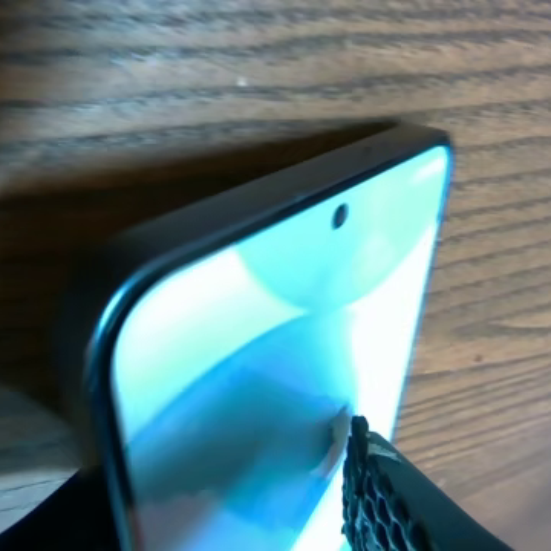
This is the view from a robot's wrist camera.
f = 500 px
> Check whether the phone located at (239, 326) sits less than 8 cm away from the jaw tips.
yes
